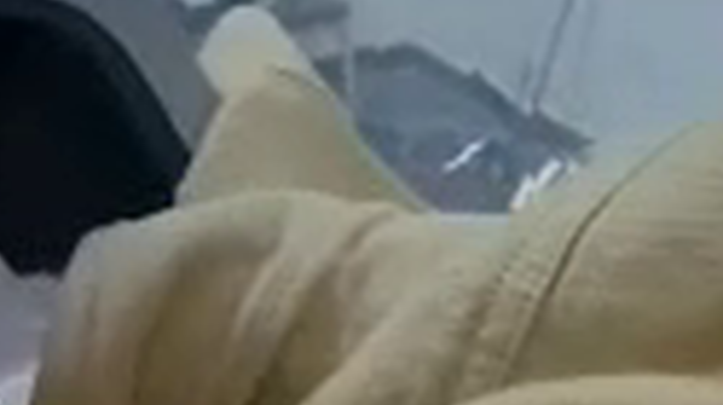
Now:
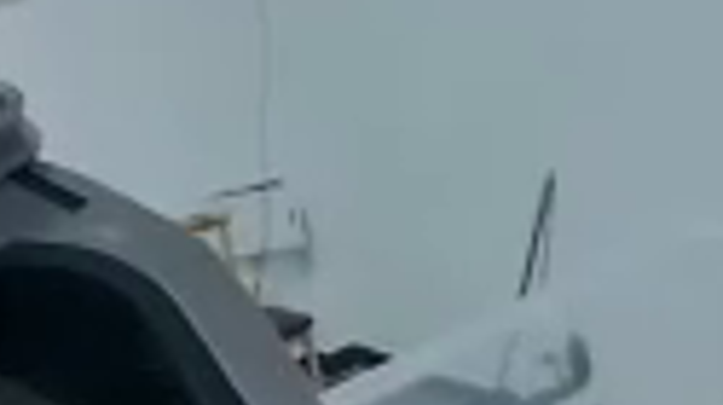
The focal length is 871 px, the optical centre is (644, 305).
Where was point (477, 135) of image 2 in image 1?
out of view
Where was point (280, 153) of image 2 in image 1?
out of view
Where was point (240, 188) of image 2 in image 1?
out of view
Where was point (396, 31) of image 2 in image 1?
out of view
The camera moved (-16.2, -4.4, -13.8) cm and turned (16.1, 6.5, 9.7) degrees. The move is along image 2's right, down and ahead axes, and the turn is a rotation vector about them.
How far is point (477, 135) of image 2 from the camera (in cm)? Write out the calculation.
In image 1: out of view, so can't triangulate
Depth by eye ~ 210.7 cm
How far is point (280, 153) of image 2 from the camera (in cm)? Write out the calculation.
In image 1: out of view, so can't triangulate
Depth by eye ~ 259.8 cm
